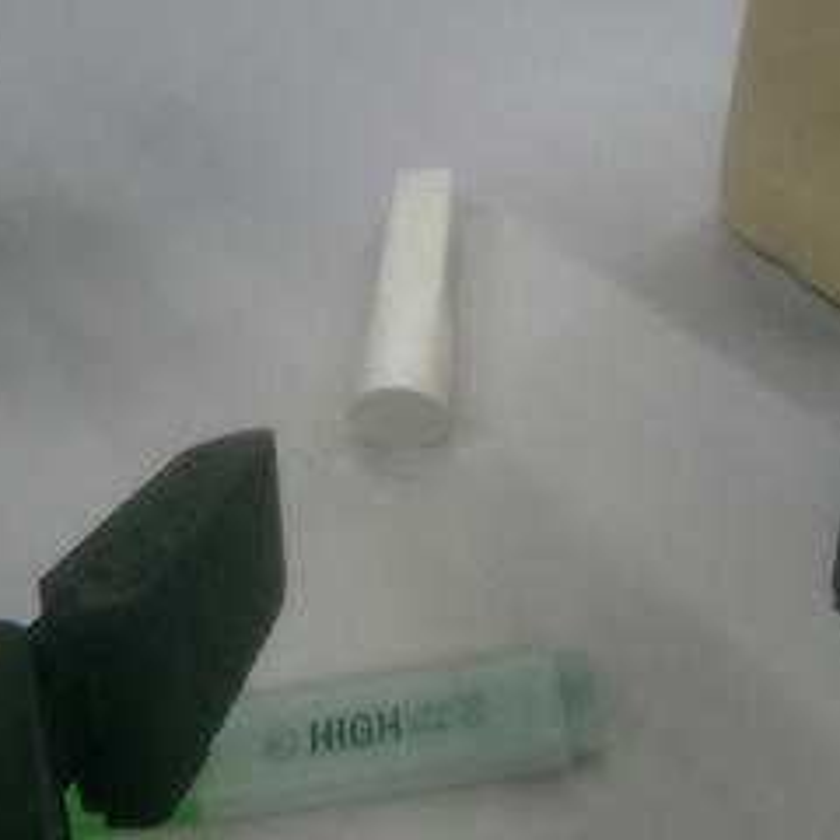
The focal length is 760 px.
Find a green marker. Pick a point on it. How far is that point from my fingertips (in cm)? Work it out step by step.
Where the fingertips would meet: pixel (549, 464), depth ~ 11.2 cm
Green marker: pixel (477, 719), depth ~ 15.1 cm
Forward = object depth - fingertip depth = 15.1 - 11.2 = 3.9 cm
Right of the fingertips ~ -1.1 cm
Down from the fingertips ~ 5.3 cm
Straight-line distance = sqrt(forward**2 + right**2 + down**2) = sqrt(3.9**2 + (-1.1)**2 + 5.3**2) = 6.7 cm
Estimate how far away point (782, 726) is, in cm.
15.9
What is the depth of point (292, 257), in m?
0.249
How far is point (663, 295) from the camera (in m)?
0.225
